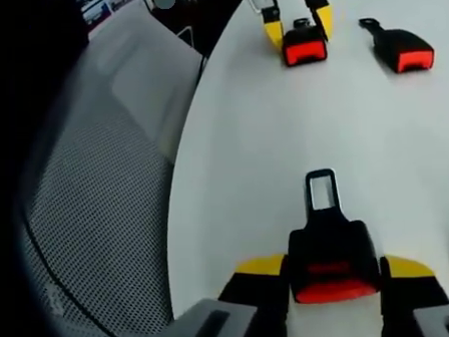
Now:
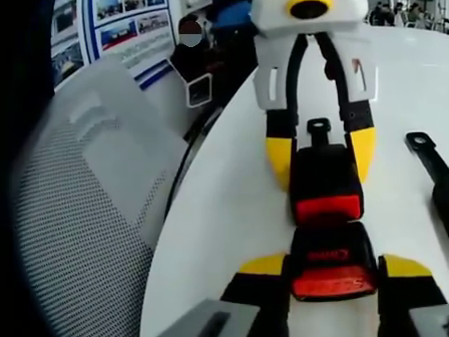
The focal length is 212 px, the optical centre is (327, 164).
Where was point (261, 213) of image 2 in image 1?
[264, 68]
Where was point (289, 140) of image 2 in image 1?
[278, 23]
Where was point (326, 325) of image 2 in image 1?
[309, 105]
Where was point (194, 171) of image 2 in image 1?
[211, 66]
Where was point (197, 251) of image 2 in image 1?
[223, 98]
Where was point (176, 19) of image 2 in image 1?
out of view
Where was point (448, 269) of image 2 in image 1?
[386, 76]
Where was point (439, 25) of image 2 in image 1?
out of view
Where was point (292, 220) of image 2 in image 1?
[285, 66]
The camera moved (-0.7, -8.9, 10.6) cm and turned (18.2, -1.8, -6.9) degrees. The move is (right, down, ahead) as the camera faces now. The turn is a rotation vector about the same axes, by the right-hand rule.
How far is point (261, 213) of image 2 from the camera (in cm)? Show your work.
Same point in image 1: (264, 68)
Lens distortion: too large to triangulate
Depth by eye: about 16.7 cm
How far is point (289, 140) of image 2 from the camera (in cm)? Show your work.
Same point in image 1: (278, 23)
Lens distortion: too large to triangulate
Depth by eye: about 16.1 cm
